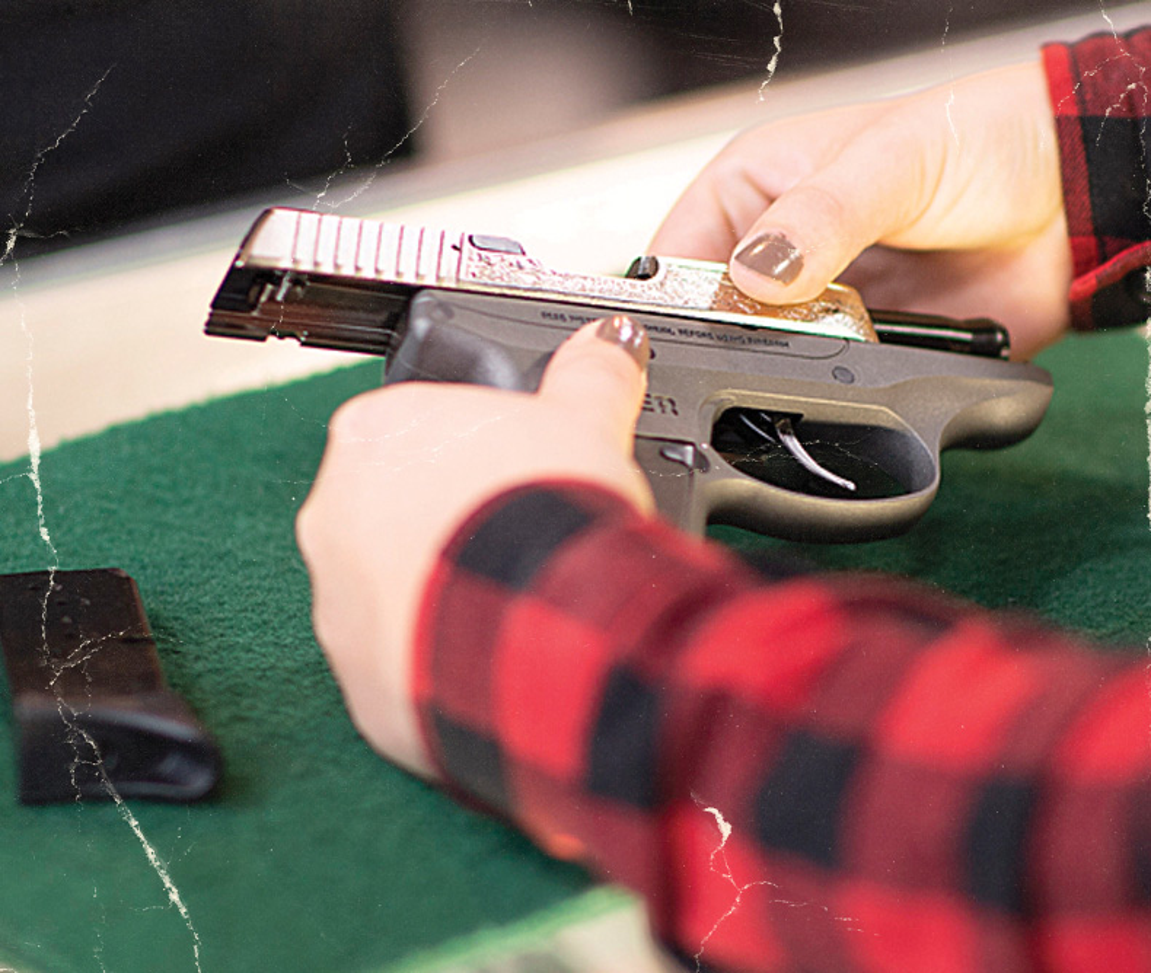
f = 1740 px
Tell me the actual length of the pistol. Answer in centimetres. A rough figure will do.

15 cm

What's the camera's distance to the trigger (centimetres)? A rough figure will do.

33 cm

